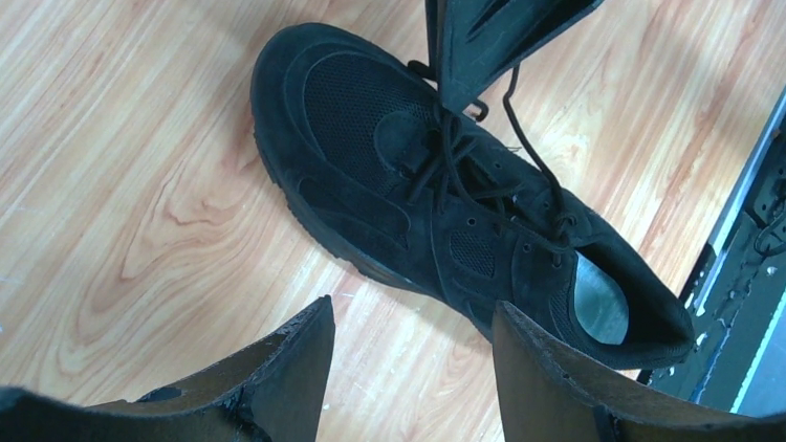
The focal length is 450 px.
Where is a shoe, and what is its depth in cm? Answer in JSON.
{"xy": [453, 222], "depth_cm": 22.2}
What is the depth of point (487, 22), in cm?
17.5
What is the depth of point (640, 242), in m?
0.378
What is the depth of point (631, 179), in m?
0.367
